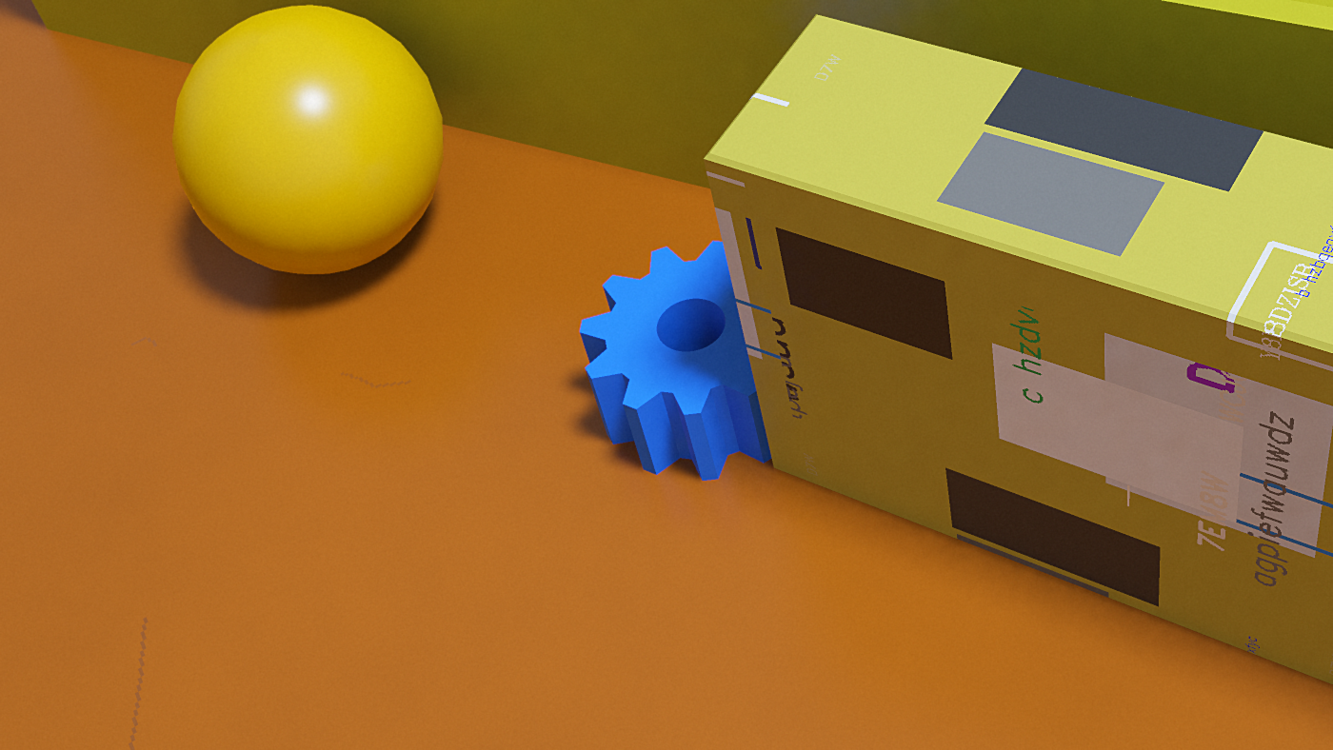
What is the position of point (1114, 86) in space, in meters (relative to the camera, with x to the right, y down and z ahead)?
(0.080, -0.051, 0.344)

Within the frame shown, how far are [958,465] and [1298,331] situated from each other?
81mm

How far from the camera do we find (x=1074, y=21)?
1.105 feet

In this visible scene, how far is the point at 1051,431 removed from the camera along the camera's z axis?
1.019ft

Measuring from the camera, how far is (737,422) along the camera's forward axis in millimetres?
366

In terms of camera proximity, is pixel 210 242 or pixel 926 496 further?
pixel 210 242

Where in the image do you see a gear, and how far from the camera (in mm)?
[668,380], 362 mm

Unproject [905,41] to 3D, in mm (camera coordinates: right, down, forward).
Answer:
(39, -54, 315)

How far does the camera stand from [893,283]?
304mm

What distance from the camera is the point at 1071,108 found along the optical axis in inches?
11.75

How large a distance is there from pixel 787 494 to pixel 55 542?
14.9 cm

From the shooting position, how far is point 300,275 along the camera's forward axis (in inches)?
16.84

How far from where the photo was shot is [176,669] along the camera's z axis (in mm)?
366

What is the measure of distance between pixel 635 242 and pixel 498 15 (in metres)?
0.06

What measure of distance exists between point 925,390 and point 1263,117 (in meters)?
0.08

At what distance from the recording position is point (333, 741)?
0.35 m

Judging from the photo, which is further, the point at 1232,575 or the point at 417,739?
the point at 417,739

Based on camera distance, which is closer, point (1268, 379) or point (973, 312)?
point (1268, 379)
